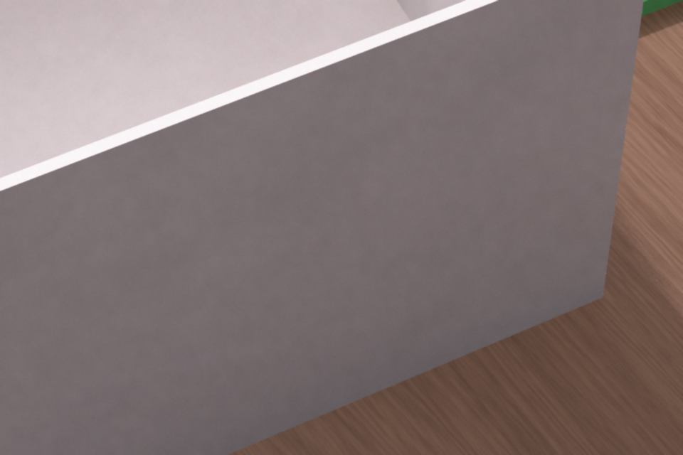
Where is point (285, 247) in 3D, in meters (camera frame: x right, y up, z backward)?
(-0.020, -0.007, -0.987)

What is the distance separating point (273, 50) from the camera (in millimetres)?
1199

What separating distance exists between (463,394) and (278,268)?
13.6 cm

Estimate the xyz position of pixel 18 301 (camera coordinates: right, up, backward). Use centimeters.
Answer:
(-11.1, -2.6, -93.7)

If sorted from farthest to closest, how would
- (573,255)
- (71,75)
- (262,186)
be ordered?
(71,75) → (573,255) → (262,186)

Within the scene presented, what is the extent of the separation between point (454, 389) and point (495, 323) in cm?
3.1

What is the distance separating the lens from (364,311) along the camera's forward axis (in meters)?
1.047

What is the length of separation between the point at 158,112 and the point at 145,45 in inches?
1.51

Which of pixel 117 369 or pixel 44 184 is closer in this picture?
pixel 44 184

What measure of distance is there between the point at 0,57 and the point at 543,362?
280 mm

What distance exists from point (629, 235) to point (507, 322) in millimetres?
75

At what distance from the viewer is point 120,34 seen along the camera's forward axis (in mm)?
1204

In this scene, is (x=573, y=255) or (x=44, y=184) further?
(x=573, y=255)

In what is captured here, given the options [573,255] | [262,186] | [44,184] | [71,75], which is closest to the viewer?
[44,184]

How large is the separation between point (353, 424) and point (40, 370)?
0.163m

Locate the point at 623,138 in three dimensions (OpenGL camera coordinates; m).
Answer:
(0.107, 0.034, -1.038)

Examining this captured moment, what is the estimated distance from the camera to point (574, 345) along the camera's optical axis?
111.2cm

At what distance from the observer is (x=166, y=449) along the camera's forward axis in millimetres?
1057

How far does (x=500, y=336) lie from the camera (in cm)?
111.1

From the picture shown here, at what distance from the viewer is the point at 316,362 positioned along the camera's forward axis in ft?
3.475

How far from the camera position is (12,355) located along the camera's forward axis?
3.147ft

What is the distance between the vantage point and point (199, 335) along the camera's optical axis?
1006 millimetres

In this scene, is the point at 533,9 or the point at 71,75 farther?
the point at 71,75
